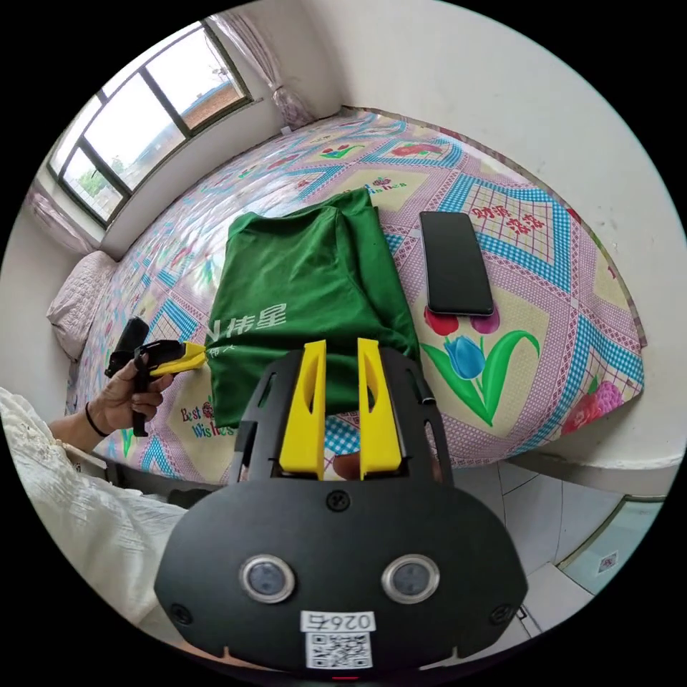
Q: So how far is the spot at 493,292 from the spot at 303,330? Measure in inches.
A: 11.0 in
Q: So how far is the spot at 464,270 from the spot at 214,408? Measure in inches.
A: 17.5 in
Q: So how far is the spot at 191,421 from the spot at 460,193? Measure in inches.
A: 28.6 in
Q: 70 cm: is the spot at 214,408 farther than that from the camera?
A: No
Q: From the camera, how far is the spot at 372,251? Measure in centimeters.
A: 28.2 cm
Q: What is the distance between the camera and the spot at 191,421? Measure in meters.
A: 0.315 m
